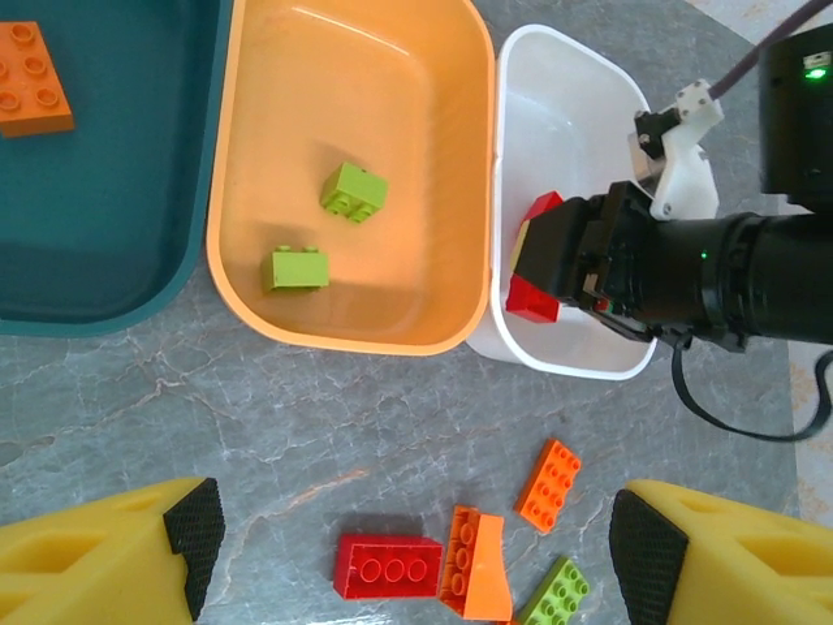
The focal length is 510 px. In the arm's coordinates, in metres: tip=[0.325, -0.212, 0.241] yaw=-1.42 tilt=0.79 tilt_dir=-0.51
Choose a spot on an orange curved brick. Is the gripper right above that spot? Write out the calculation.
Orange curved brick: pixel (475, 585)
Where the gripper would land: (211, 427)
Error right in the image ~ 0.157 m
Error up in the image ~ -0.104 m
Image right, in the arm's axes = (cos(yaw), sin(yaw)) = (cos(-1.42), sin(-1.42)) = (0.150, -0.989)
Image up, in the arm's axes = (-sin(yaw), cos(yaw)) = (0.989, 0.150)
Move = error right * image right + error up * image up = 0.157 * (0.150, -0.989) + (-0.104) * (0.989, 0.150) = (-0.079, -0.171) m
New position = tip + move = (0.325, -0.212) + (-0.079, -0.171) = (0.246, -0.383) m
Distance to move = sqrt((-0.079)**2 + (-0.171)**2) = 0.188 m
Lined up (within 0.02 m)? 0.188 >= 0.02, so no
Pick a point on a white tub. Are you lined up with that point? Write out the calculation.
White tub: pixel (568, 104)
Where the gripper would land: (211, 427)
Error right in the image ~ 0.271 m
Error up in the image ~ 0.258 m
Image right, in the arm's axes = (cos(yaw), sin(yaw)) = (cos(-1.42), sin(-1.42)) = (0.150, -0.989)
Image up, in the arm's axes = (-sin(yaw), cos(yaw)) = (0.989, 0.150)
Move = error right * image right + error up * image up = 0.271 * (0.150, -0.989) + 0.258 * (0.989, 0.150) = (0.296, -0.229) m
New position = tip + move = (0.325, -0.212) + (0.296, -0.229) = (0.621, -0.441) m
Distance to move = sqrt(0.296**2 + (-0.229)**2) = 0.374 m
Lined up (within 0.02 m)? 0.374 >= 0.02, so no
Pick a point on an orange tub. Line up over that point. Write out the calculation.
Orange tub: pixel (380, 85)
Where the gripper would land: (211, 427)
Error right in the image ~ 0.104 m
Error up in the image ~ 0.236 m
Image right, in the arm's axes = (cos(yaw), sin(yaw)) = (cos(-1.42), sin(-1.42)) = (0.150, -0.989)
Image up, in the arm's axes = (-sin(yaw), cos(yaw)) = (0.989, 0.150)
Move = error right * image right + error up * image up = 0.104 * (0.150, -0.989) + 0.236 * (0.989, 0.150) = (0.249, -0.067) m
New position = tip + move = (0.325, -0.212) + (0.249, -0.067) = (0.574, -0.279) m
Distance to move = sqrt(0.249**2 + (-0.067)**2) = 0.258 m
Already lined up (within 0.02 m)? 0.258 >= 0.02, so no
